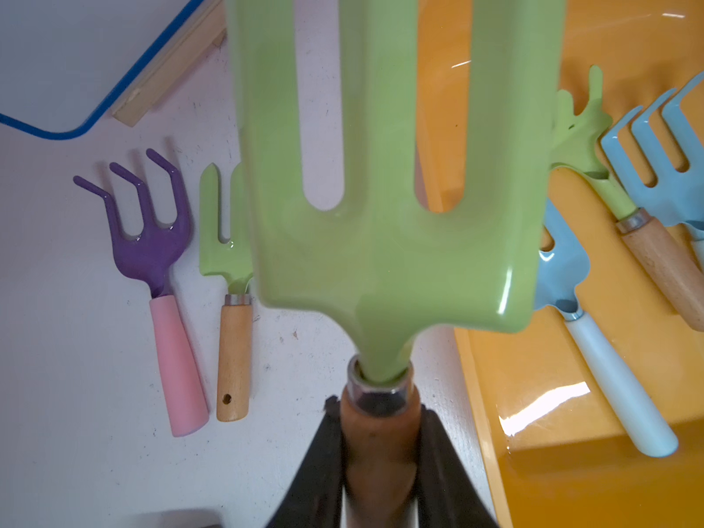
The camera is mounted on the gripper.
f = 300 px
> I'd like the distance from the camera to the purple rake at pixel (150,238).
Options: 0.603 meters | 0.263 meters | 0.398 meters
0.263 meters
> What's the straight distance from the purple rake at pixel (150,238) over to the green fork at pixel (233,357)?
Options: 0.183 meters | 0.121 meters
0.121 meters
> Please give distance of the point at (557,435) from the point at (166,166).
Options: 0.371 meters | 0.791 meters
0.371 meters
